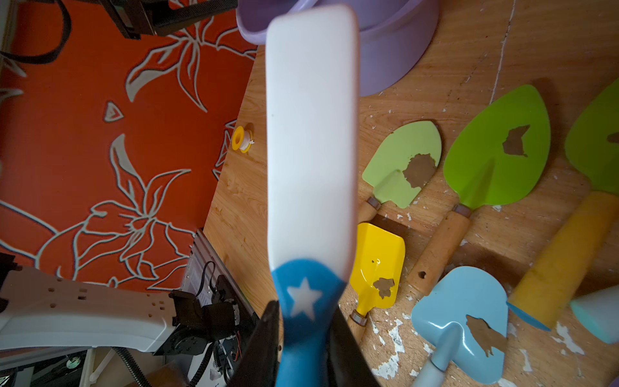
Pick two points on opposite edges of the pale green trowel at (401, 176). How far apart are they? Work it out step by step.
Physical span ≈ 7.2 cm
Endpoints: (374, 155), (420, 191)
Span in the image = √((420 − 374)² + (191 − 155)²) = 58 px
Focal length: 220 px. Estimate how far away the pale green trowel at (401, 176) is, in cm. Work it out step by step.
Distance from the camera = focal length × physical span ÷ span in the image = 220 × 7.2 ÷ 58 = 27.3 cm
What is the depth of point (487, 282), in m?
0.18
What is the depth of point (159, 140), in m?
0.56
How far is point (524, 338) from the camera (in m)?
0.18
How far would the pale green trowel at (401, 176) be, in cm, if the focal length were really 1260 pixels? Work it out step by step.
Distance from the camera = focal length × physical span ÷ span in the image = 1260 × 7.2 ÷ 58 = 156.4 cm
